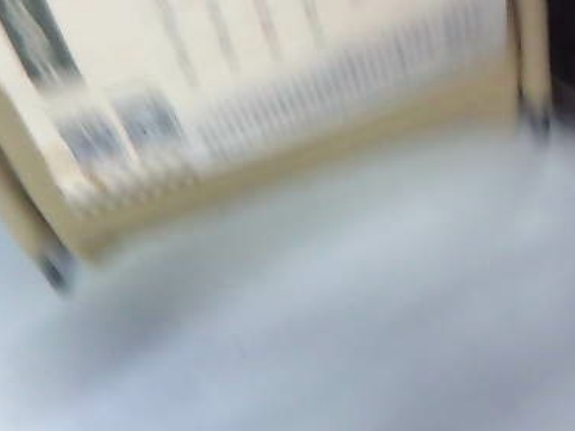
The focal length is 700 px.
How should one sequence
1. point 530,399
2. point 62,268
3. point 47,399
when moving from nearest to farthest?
point 530,399, point 47,399, point 62,268

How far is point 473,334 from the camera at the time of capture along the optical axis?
225 mm

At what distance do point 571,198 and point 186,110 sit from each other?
0.133m

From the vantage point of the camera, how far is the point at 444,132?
260 mm

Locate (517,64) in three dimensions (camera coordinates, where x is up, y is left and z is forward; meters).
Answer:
(0.051, -0.077, 0.245)

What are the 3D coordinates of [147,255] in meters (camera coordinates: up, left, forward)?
(-0.016, 0.055, 0.271)

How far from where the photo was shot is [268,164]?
25.0 cm

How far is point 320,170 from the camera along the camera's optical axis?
0.258 metres

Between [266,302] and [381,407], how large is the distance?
54 millimetres

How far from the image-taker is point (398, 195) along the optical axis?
10.33 inches

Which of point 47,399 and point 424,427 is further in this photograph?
point 47,399

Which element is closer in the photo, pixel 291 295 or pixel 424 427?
pixel 424 427

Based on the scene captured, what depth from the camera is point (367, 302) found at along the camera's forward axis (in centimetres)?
23.9

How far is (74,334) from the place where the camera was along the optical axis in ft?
0.842

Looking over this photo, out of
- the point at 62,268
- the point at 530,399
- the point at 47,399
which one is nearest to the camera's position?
the point at 530,399

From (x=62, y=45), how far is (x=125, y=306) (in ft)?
0.322

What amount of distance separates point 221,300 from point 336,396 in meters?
0.055

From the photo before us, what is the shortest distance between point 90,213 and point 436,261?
0.401ft

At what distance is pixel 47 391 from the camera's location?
0.245 m

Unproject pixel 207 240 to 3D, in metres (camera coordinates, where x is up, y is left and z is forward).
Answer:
(-0.010, 0.031, 0.269)

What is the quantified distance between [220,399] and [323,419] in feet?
0.115

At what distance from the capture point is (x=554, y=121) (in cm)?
25.6

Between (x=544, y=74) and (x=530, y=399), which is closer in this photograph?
(x=530, y=399)
